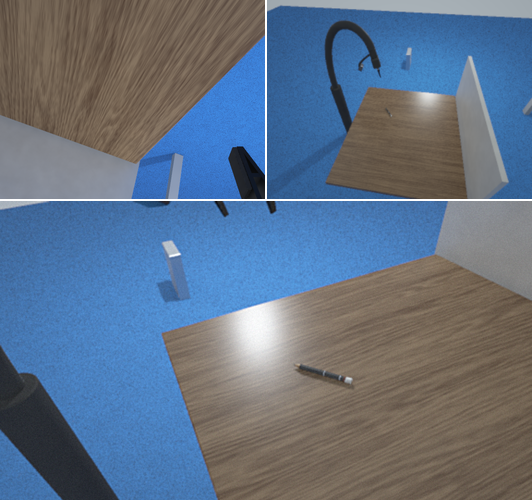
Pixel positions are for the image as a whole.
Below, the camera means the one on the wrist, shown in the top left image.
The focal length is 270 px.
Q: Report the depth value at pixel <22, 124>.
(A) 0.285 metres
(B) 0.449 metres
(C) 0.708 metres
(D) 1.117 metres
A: C
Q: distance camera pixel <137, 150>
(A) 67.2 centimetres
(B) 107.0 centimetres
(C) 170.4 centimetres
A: A
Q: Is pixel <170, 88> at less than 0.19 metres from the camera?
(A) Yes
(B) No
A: B
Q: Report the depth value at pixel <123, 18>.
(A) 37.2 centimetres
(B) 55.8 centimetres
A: A
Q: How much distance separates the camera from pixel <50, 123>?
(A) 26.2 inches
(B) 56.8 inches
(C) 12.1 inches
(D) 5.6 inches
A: A
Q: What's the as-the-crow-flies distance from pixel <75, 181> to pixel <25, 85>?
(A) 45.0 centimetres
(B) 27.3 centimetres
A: B
